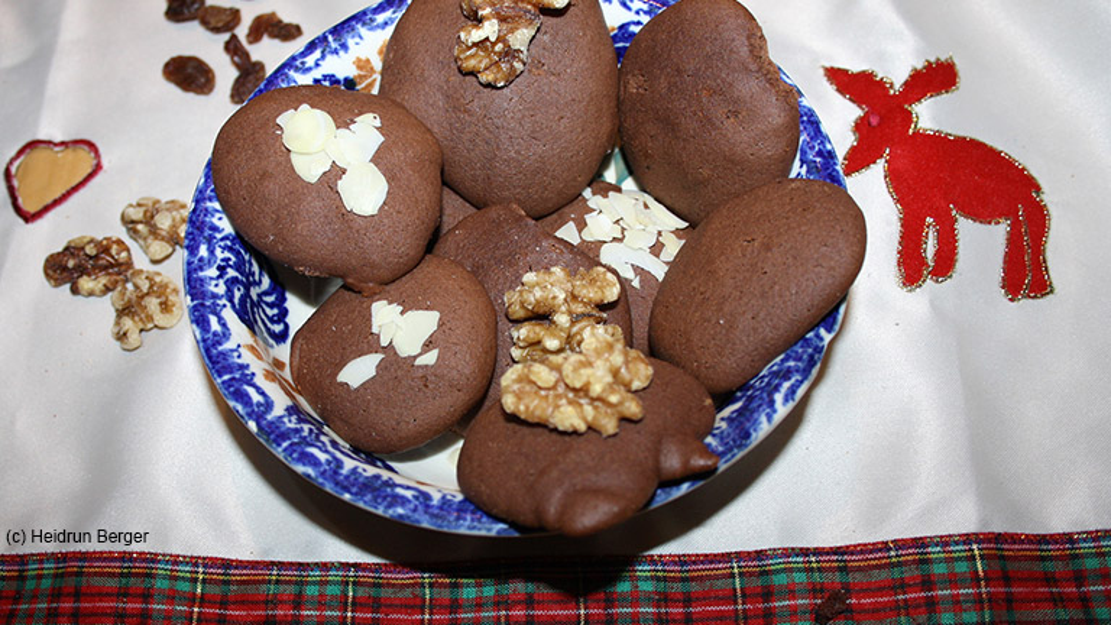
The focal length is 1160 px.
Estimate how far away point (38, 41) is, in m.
0.460
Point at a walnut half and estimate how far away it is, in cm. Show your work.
Location: (580, 385)
Opposite edges: (502, 401), (651, 369)
Size in pixels = √((651 − 502)² + (401 − 369)²) = 152 px
Real size ≈ 4.0 cm
Distance from the camera = focal length × real size / size in pixels = 1160 × 4.0 / 152 = 30.5 cm
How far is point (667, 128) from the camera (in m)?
0.346
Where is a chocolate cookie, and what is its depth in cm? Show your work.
Location: (588, 460)
Opposite edges: (463, 492), (712, 426)
Size in pixels = √((712 − 463)² + (492 − 426)²) = 258 px
Real size ≈ 6.6 cm
Distance from the camera = focal length × real size / size in pixels = 1160 × 6.6 / 258 = 29.7 cm
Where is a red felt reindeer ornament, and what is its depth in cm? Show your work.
Location: (943, 180)
Opposite edges: (845, 70), (1042, 295)
Size in pixels = √((1042 − 845)² + (295 − 70)²) = 299 px
Real size ≈ 10.9 cm
Distance from the camera = focal length × real size / size in pixels = 1160 × 10.9 / 299 = 42.3 cm
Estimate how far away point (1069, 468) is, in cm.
37.7
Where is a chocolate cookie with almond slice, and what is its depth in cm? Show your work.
Location: (330, 181)
Opposite edges: (217, 138), (437, 222)
Size in pixels = √((437 − 217)² + (222 − 138)²) = 235 px
Real size ≈ 6.5 cm
Distance from the camera = focal length × real size / size in pixels = 1160 × 6.5 / 235 = 32.1 cm
